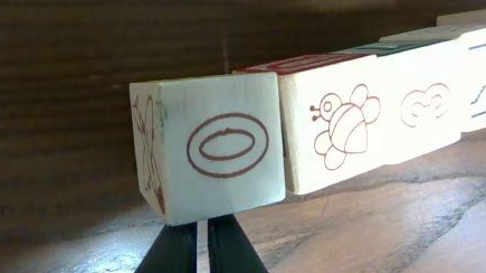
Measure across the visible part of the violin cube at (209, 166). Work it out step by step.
True size ≈ 3.0 cm
Edge pixels: (202, 77), (214, 216)
Size in the image = √((214 - 202)² + (216 - 77)²) = 140 px
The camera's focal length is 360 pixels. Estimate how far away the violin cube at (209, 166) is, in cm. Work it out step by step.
Depth = focal length × true size / size in the image = 360 × 3.0 / 140 = 7.7 cm
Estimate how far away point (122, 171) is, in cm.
10.2
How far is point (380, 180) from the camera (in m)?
0.139
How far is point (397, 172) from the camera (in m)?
0.142
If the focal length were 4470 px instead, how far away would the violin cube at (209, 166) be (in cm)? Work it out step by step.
Depth = focal length × true size / size in the image = 4470 × 3.0 / 140 = 95.8 cm
